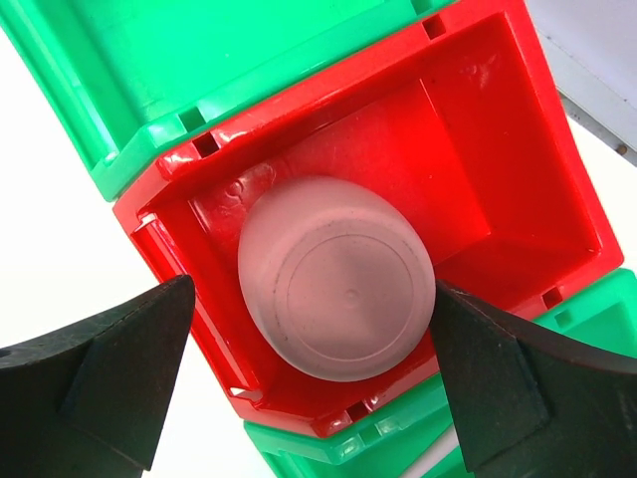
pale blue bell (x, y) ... Not in view
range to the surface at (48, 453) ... 7.0 cm
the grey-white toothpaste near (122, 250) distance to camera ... Not in frame
